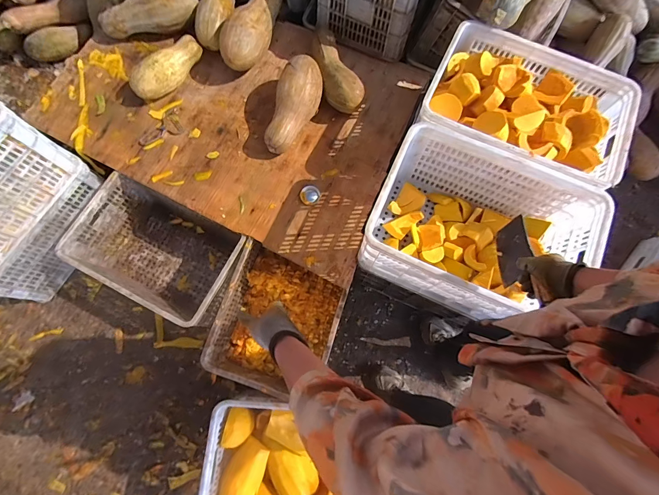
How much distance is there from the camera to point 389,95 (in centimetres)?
123.0

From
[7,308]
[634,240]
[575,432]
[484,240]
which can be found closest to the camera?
[575,432]

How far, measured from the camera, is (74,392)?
47.61 inches

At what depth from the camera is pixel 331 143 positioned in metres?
1.167

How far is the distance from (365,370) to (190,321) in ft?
2.059

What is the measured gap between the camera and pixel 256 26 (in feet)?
3.656

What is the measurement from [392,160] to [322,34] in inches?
19.52

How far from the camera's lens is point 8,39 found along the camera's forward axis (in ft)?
4.683

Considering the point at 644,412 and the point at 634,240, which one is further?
the point at 634,240

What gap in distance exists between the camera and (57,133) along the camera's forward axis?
1.151 meters

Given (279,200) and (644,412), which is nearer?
(644,412)

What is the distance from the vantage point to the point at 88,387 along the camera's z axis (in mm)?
1217

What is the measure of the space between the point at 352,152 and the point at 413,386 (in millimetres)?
849

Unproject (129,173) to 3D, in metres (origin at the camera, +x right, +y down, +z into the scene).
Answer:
(-0.656, -0.242, 1.134)

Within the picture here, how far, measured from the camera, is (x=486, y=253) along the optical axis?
102.8 centimetres

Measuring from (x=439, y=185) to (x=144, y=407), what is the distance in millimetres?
1254

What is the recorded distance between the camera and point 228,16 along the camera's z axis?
1152mm

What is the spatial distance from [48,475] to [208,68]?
4.821 ft

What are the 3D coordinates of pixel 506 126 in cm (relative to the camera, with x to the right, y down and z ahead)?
(46.1, -31.4, 90.0)

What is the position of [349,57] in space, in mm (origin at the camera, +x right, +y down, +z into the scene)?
(71, -680, 1233)

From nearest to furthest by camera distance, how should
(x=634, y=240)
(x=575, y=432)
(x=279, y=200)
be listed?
(x=575, y=432) → (x=279, y=200) → (x=634, y=240)

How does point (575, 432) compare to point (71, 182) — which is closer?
point (575, 432)

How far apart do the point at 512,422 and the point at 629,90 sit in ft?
3.745
